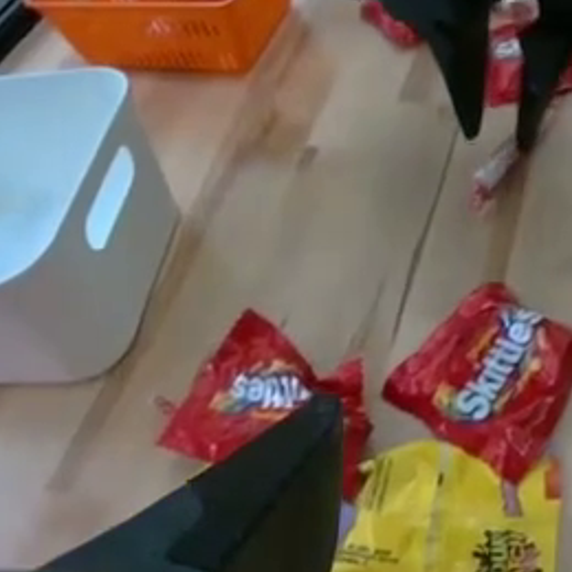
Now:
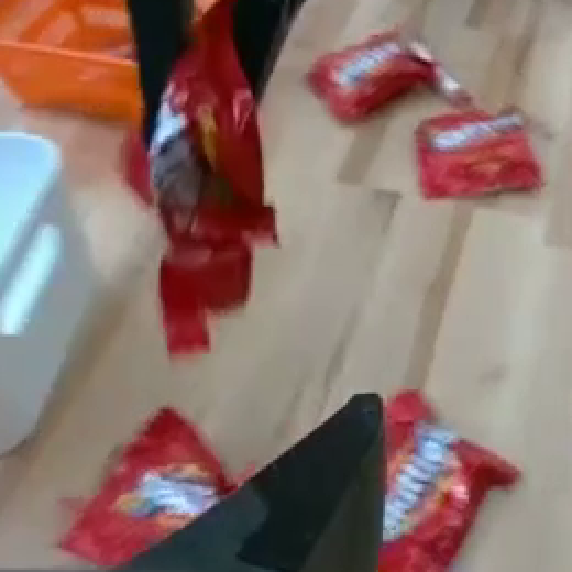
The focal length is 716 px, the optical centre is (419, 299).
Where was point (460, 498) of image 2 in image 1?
[551, 376]
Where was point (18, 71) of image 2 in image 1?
[91, 32]
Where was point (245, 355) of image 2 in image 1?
[325, 263]
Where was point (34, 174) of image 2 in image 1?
[107, 102]
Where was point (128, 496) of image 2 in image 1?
[221, 395]
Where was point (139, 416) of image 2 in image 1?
[227, 321]
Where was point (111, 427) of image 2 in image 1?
[200, 342]
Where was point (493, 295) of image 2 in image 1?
[569, 187]
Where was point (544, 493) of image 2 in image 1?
out of view
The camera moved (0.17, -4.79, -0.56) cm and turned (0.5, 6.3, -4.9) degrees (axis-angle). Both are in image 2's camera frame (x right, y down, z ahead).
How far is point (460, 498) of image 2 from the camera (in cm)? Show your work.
Same point in image 1: (551, 376)
Lens distortion: small
With the camera's turn undone = (551, 376) rotated by (-0.5, -6.3, 4.9) degrees = (464, 389)
Disparity in y = 389 − 498 = -109 px
Pixels from centre = 389 − 299 = 90 px
Depth = (focal length × move down − pixels from centre × move ahead) / disparity = (716 × (-4.79) − 90 × (-0.56)) / (-109) = (-3429.64 − (-50.4)) / (-109) = -3379.24 / (-109) = 31.0 cm
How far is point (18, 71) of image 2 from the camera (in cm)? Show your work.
Same point in image 1: (91, 32)
Lens distortion: small
With the camera's turn undone = (91, 32) rotated by (-0.5, -6.3, 4.9) degrees = (18, -8)
Disparity in y = -8 − 71 = -79 px
Pixels from centre = -8 − 299 = -307 px
Depth = (focal length × move down − pixels from centre × move ahead) / disparity = (716 × (-4.79) − (-307) × (-0.56)) / (-79) = (-3429.64 − 171.92) / (-79) = -3601.56 / (-79) = 45.6 cm
